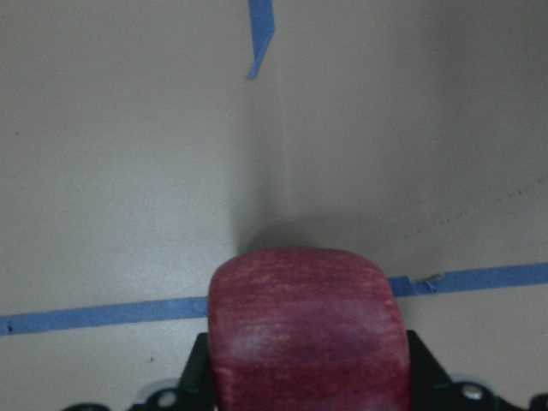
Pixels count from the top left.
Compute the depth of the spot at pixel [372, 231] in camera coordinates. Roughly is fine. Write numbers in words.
Seven inches

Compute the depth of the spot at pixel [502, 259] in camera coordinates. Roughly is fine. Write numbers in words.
Seven inches

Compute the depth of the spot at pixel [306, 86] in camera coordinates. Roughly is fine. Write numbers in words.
Seven inches

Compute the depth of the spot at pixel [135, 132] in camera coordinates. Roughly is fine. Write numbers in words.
Seven inches

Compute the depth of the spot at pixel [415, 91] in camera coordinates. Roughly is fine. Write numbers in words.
Seven inches

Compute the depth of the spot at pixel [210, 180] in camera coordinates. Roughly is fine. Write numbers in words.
Seven inches

